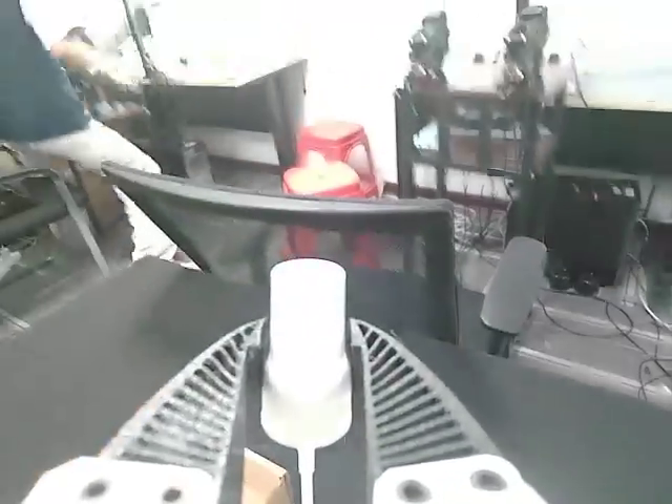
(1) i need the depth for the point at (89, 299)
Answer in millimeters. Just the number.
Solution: 693
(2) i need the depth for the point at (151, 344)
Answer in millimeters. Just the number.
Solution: 601
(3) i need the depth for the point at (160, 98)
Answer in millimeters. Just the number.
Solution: 2212
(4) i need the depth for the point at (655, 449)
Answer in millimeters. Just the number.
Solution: 418
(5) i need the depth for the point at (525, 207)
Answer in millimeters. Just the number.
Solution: 1400
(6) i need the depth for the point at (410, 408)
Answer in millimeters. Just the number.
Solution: 94
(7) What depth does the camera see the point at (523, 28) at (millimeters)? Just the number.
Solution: 1114
